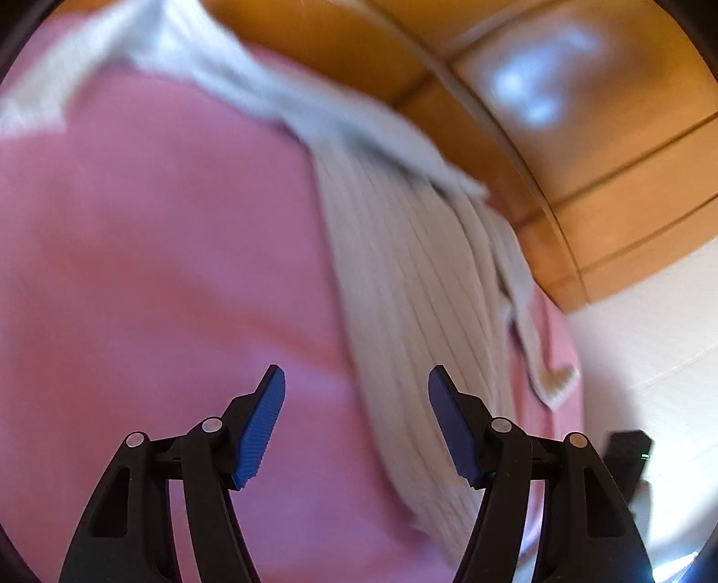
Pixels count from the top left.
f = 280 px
(1) What's the distance from my viewpoint to the point at (194, 176)? Report lengths in cm.
Solution: About 12.9 centimetres.
(2) Tell me: the point at (300, 434) or the point at (568, 242), which is nearer the camera?
Solution: The point at (300, 434).
(3) does the point at (304, 474) sit closer to the lens than the point at (313, 145) does
Solution: Yes.
